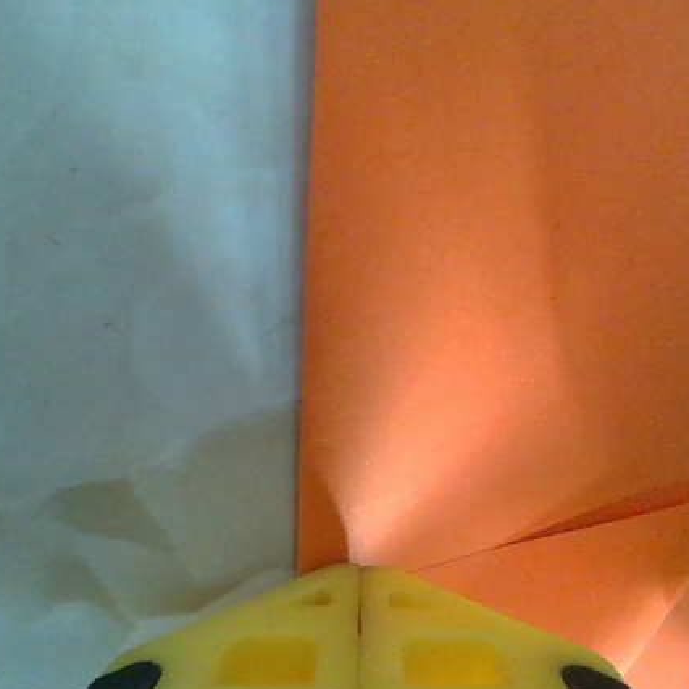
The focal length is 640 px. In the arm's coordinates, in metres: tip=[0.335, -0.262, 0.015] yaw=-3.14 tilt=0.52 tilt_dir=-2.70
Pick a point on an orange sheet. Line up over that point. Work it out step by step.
Orange sheet: at (562, 160)
Going straight down, the gripper lands at: (358, 595)
Gap right in the picture ≈ 0.031 m
Gap up in the picture ≈ 0.063 m
Picture right, in the arm's axes = (cos(yaw), sin(yaw)) = (cos(-3.14), sin(-3.14)) = (-1.000, -0.002)
Picture up, in the arm's axes = (-sin(yaw), cos(yaw)) = (0.002, -1.000)
Move = gap right × picture right + gap up × picture up = 0.031 × (-1.000, -0.002) + 0.063 × (0.002, -1.000) = (-0.031, -0.063) m
New position = tip + move = (0.335, -0.262) + (-0.031, -0.063) = (0.304, -0.325) m
Distance to move = √((-0.031)² + (-0.063)²) = 0.070 m
Lined up already (within 0.02 m)? 0.070 ≥ 0.02, so no
